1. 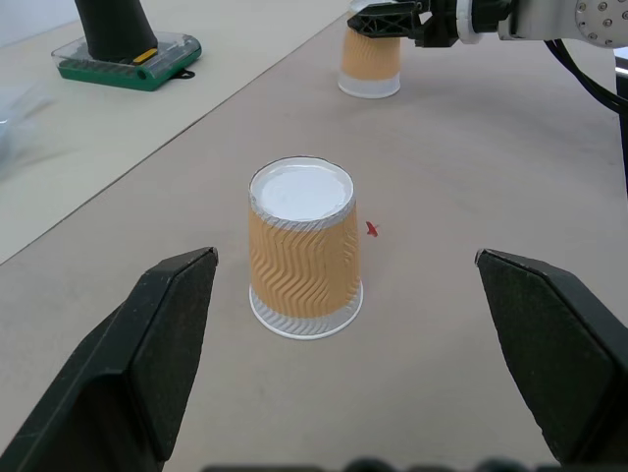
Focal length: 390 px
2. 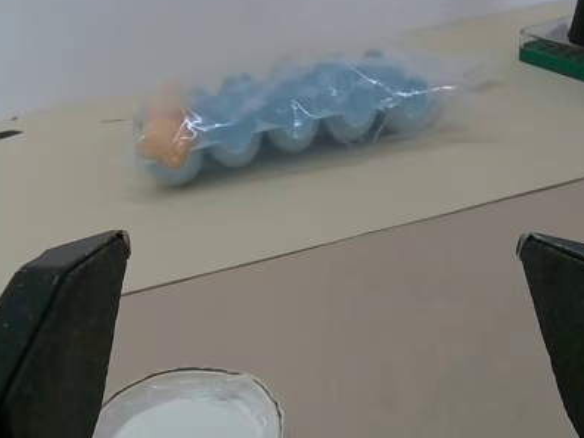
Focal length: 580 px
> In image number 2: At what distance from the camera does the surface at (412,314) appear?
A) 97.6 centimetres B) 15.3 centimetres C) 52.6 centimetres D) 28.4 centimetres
D
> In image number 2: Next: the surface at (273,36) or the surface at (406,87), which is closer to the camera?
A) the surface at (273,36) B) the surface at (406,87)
B
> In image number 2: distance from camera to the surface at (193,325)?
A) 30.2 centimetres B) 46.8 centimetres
A
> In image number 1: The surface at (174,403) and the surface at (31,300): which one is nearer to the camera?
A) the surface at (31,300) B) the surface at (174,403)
B
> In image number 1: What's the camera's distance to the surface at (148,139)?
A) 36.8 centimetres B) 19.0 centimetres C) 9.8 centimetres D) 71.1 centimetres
A
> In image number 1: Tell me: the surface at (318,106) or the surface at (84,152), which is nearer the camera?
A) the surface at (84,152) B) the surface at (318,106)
A
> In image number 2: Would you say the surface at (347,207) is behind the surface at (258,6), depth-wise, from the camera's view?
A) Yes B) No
B
